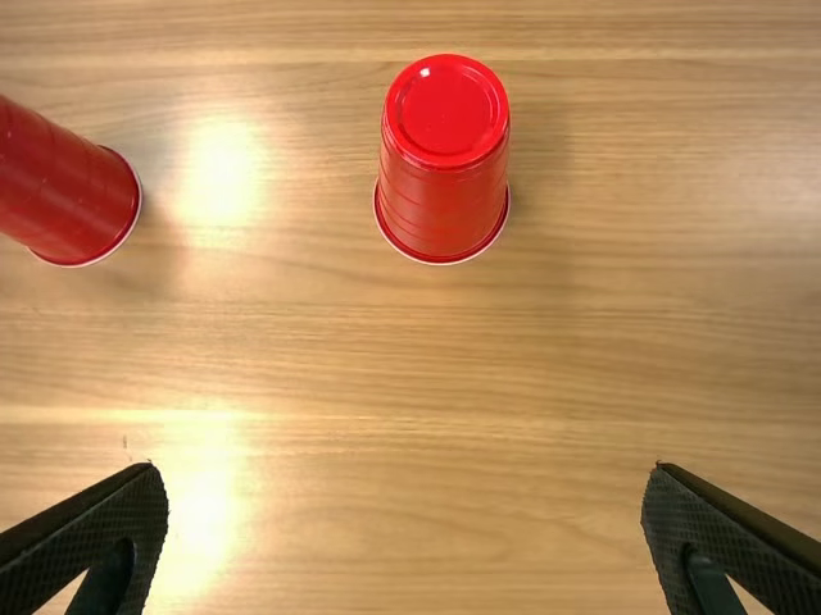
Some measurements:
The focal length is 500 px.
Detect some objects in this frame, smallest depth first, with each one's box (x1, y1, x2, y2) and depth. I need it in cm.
1. red plastic cup: [375, 55, 511, 264], 26.0 cm
2. red plastic cup: [0, 96, 142, 266], 32.1 cm

